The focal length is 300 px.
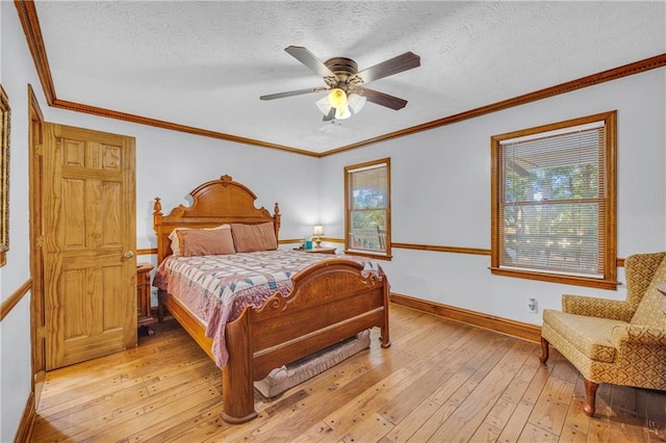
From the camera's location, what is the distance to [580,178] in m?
2.83

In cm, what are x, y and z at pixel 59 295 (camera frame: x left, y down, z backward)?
(239, 65, -259)

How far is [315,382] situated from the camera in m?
2.35

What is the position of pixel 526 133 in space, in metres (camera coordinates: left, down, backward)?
(-2.04, -0.93, -3.14)

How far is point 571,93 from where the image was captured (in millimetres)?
2857

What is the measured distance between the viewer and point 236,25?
1.96 metres

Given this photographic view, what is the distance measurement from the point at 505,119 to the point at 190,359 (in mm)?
4087

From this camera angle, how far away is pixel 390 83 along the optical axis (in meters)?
2.82

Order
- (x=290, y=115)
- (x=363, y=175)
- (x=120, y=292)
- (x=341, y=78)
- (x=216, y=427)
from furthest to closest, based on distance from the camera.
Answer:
(x=363, y=175) → (x=290, y=115) → (x=120, y=292) → (x=341, y=78) → (x=216, y=427)

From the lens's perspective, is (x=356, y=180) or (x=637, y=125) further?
(x=356, y=180)

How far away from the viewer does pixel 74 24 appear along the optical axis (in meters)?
1.94

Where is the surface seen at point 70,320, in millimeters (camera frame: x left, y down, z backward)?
(2343, 886, -2645)

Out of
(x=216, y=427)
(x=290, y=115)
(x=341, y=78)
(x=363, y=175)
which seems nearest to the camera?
(x=216, y=427)

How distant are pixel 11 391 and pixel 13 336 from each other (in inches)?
11.0

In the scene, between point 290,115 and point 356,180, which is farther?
point 356,180

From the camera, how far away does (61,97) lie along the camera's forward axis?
10.1 feet

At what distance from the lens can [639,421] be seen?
1.86 m

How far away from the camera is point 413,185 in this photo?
4195 mm

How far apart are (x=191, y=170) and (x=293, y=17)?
2.90m

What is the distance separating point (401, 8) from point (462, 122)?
221cm

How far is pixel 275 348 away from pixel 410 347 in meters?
1.49

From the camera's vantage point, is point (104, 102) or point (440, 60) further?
point (104, 102)

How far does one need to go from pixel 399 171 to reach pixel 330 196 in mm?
1597
